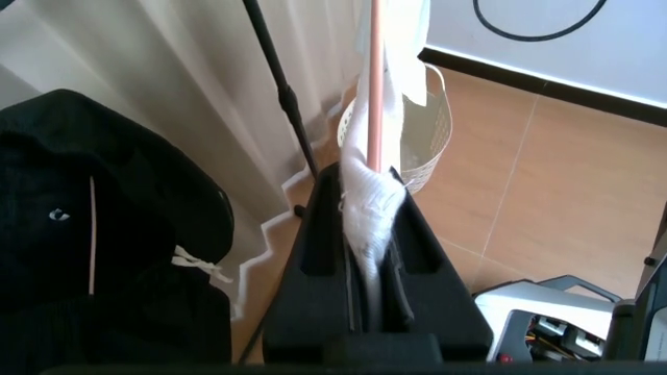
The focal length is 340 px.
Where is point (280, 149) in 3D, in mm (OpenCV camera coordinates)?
(-169, -130, 1166)

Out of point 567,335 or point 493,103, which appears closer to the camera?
point 567,335

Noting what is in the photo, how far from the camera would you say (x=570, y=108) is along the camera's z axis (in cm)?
136.3

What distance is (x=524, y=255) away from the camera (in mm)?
1161

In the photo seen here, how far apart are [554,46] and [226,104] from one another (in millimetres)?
1193

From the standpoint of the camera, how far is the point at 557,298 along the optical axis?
0.89m

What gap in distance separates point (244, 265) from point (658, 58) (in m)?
1.58

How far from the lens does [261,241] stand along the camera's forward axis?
1305mm

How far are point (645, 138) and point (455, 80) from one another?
29.26 inches

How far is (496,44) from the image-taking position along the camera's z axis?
1344mm

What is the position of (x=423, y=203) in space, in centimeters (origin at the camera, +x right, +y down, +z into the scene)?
(36.8, 6.5, 131.8)

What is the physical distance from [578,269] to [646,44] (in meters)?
0.76

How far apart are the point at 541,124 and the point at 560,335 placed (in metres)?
0.83

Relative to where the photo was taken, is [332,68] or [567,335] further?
[332,68]

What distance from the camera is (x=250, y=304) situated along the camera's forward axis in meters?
1.25

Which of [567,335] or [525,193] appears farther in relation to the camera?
[525,193]

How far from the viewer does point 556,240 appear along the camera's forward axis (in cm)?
116.0

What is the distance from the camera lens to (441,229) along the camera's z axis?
4.139ft

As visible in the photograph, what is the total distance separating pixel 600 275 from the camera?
108.4 centimetres

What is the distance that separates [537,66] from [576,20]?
0.23m

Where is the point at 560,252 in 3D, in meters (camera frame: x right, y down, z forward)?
(0.792, 0.226, 1.141)
